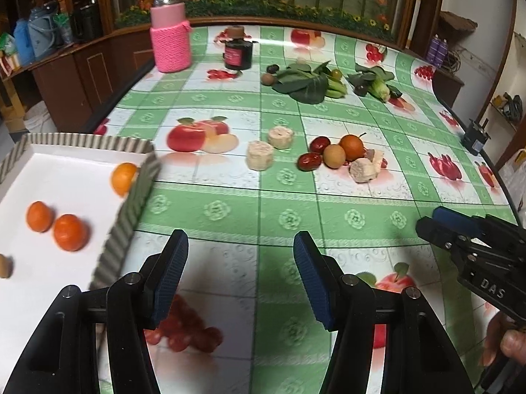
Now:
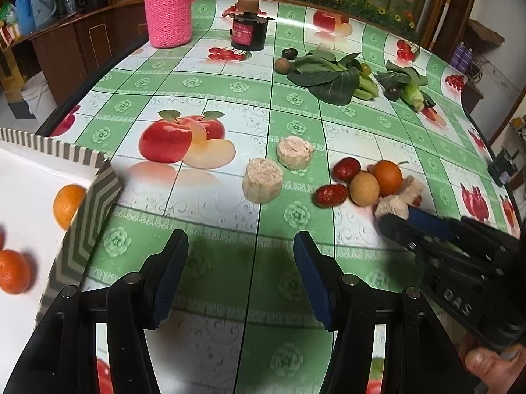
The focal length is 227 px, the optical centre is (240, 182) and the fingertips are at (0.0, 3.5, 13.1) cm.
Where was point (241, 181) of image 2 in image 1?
[245, 158]
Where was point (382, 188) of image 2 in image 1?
[348, 153]
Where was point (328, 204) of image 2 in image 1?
[308, 167]
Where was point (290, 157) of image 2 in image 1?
[277, 139]
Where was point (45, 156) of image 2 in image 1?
[93, 151]
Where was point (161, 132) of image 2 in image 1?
[182, 132]
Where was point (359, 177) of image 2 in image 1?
[329, 147]
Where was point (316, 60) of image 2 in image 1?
[293, 72]
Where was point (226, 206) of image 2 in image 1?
[236, 174]
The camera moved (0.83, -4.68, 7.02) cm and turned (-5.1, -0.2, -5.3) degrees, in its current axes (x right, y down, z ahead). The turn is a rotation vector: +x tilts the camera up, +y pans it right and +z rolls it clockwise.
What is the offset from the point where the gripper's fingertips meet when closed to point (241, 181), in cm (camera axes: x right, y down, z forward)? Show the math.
Same point in image 1: (245, 158)
Lens distortion: small
With the camera's turn undone = (245, 158) rotated by (5.1, 0.2, 5.3) degrees = (249, 138)
Shift in y = 138 - 181 = -43 px
Pixels from centre = 138 - 182 = -44 px
Depth = (focal length * move down - pixels from centre * move ahead) / shift = (227 * (-4.68) - (-44) * 7.02) / (-43) = (-1062.36 - (-308.88)) / (-43) = -753.48 / (-43) = 17.5 cm
Right of the camera = (x - centre x) * depth / focal length = (241 - 240) * 17.5 / 227 = 0.1 cm
Down from the camera = (y - centre y) * depth / focal length = (181 - 182) * 17.5 / 227 = -0.1 cm
Offset = (right, down, depth) - fingertips = (0.1, -0.1, 17.5) - (0.0, 3.5, 13.1) = (0.1, -3.6, 4.4) cm
If I closed now, would that point be between the fingertips? no
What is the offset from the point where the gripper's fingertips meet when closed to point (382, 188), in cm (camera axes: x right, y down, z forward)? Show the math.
Same point in image 1: (348, 153)
Lens distortion: too large to triangulate
Depth by eye ≈ 16.4 cm
Right of the camera ≈ 12.0 cm
Down from the camera ≈ 0.6 cm
Offset = (right, down, depth) - fingertips = (12.0, 0.6, 16.4) - (0.0, 3.5, 13.1) = (12.0, -2.9, 3.3) cm
If I closed now, would that point be between the fingertips? no
